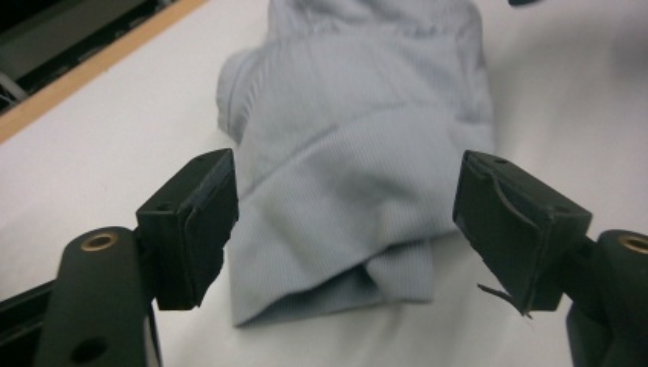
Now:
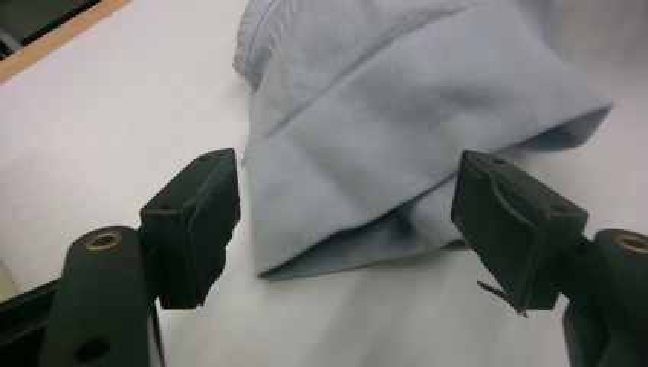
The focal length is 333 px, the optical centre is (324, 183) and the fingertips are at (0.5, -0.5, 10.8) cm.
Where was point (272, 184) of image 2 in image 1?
[245, 247]
